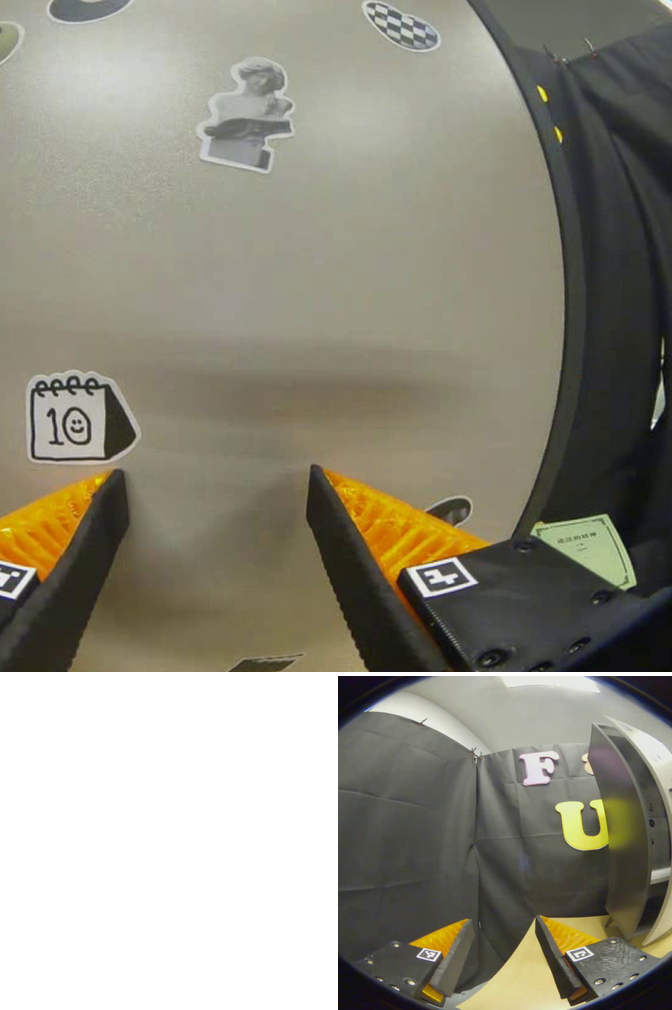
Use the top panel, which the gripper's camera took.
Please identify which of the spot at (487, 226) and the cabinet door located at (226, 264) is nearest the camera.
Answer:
The cabinet door located at (226, 264)
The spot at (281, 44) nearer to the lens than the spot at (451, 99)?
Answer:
Yep
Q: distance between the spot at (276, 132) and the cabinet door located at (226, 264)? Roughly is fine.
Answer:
3 inches
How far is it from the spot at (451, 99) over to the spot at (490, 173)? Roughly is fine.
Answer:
2 inches
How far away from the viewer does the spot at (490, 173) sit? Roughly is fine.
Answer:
8 inches
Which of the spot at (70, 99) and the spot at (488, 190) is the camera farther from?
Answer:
The spot at (488, 190)
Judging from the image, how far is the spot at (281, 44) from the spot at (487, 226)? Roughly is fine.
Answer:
6 inches
